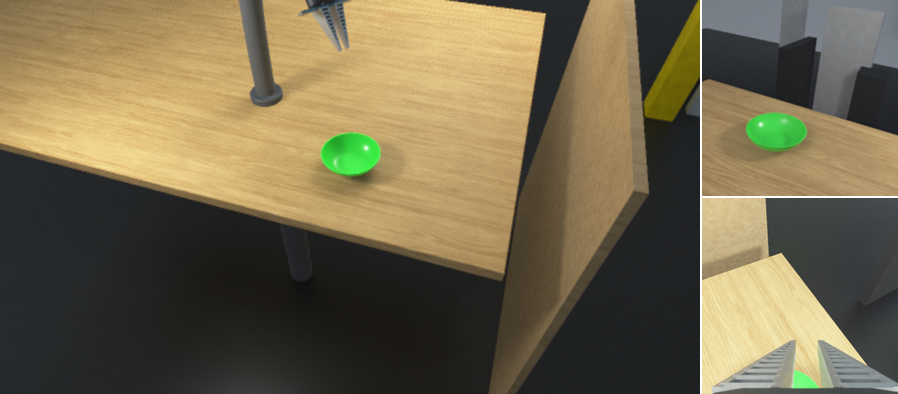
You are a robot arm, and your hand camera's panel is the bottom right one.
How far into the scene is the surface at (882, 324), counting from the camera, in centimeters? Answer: 159.2 centimeters
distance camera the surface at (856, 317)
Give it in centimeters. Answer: 161.0 centimeters
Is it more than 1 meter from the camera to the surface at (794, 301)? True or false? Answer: False
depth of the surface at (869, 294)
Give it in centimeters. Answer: 156.6 centimeters
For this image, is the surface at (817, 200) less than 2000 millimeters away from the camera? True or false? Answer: False
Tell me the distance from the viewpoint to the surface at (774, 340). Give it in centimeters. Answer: 47.9 centimeters
